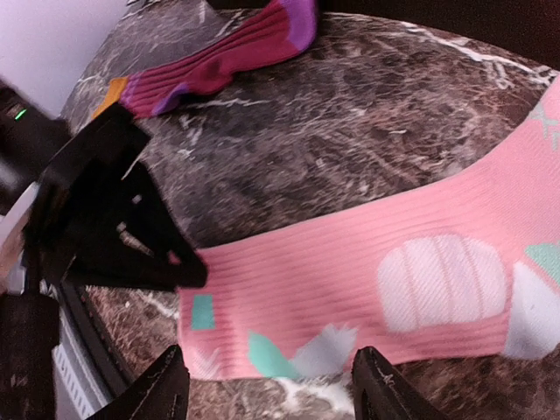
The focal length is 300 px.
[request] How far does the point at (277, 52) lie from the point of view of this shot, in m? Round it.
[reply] About 0.21 m
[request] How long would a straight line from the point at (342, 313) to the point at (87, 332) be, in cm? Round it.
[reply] About 26 cm
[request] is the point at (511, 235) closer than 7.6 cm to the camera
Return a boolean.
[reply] False
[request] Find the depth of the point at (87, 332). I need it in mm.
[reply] About 252 mm
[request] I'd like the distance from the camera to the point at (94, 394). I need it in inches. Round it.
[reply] About 9 in
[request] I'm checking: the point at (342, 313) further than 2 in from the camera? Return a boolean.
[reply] True
